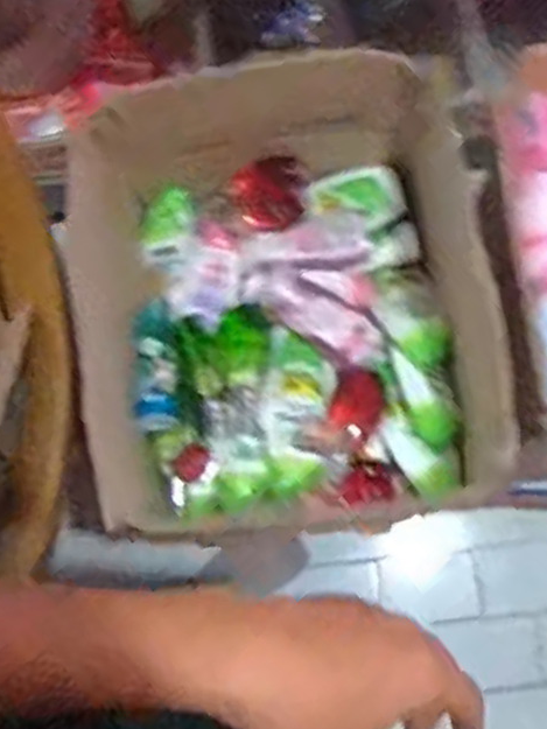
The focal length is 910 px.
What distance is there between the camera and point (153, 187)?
0.873 meters

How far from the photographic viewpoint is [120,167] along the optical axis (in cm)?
82.0

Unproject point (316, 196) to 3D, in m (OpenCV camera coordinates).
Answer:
(0.044, -0.171, 0.910)

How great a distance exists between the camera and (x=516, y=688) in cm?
133.0

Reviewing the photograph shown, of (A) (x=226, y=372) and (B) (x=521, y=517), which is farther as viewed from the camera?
(B) (x=521, y=517)

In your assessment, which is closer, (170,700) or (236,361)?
(170,700)

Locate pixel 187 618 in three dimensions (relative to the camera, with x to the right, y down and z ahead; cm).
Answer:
(-3.8, 11.1, 42.4)

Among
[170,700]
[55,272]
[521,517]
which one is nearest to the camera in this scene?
[170,700]

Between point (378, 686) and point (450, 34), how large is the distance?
1.306 metres

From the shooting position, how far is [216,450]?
85.3 centimetres

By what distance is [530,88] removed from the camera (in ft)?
2.444

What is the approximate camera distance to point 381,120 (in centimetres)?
82.2

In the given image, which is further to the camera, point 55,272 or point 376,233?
point 376,233

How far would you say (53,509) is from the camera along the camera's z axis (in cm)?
85.4

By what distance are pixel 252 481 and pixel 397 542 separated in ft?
1.975

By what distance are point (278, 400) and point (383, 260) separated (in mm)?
178

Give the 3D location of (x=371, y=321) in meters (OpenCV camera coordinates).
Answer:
(0.094, -0.042, 0.863)

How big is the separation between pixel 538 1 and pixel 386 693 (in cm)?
131.9

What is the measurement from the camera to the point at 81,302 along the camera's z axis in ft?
3.006

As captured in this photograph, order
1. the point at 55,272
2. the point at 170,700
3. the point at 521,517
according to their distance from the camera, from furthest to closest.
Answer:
the point at 521,517 → the point at 55,272 → the point at 170,700

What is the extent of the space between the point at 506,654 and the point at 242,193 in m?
0.825

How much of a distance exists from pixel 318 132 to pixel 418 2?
74.0cm

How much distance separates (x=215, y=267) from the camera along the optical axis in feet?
2.953
